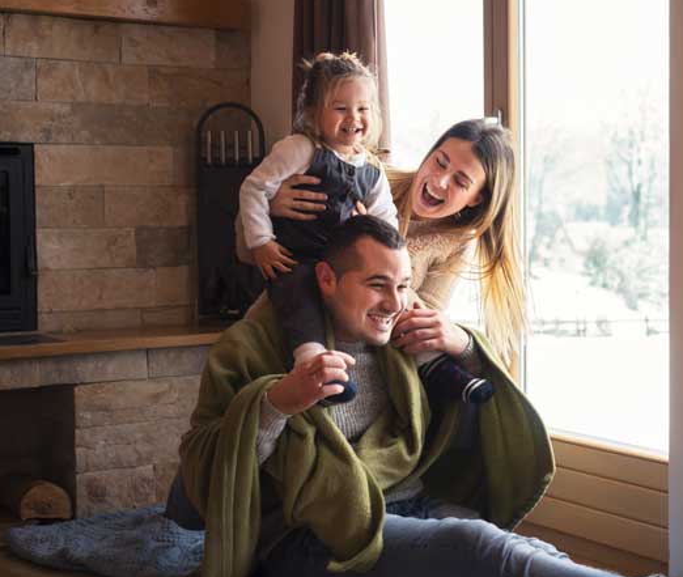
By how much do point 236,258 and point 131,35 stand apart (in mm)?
907

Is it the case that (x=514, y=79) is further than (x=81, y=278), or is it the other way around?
(x=81, y=278)

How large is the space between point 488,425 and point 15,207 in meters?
2.14

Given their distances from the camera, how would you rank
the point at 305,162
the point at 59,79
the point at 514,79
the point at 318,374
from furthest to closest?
1. the point at 59,79
2. the point at 514,79
3. the point at 305,162
4. the point at 318,374

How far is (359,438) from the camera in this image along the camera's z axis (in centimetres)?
278

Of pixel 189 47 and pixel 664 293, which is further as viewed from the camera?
pixel 189 47

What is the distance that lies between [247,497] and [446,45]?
1.91 metres

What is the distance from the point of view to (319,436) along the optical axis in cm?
263

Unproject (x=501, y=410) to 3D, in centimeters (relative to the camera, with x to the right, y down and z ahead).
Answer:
(38, 29, 286)

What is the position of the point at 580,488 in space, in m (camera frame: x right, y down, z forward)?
(0.68, 0.57, 3.47)

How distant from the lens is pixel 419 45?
13.3ft

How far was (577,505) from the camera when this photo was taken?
3.48m

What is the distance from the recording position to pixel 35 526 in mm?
3639

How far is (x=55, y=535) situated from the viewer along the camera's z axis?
3.52m

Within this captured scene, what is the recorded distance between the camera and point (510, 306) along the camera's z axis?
10.4 feet

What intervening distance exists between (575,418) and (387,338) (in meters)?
1.05

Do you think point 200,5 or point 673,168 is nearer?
point 673,168

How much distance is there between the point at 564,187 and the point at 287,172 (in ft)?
2.98

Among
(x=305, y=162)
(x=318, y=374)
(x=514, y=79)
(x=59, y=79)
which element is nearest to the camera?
(x=318, y=374)

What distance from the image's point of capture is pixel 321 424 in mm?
2620

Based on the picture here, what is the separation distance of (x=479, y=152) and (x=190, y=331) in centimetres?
166

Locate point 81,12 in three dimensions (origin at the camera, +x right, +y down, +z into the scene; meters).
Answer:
(-0.92, -0.98, 4.31)

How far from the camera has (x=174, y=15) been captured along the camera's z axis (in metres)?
4.50
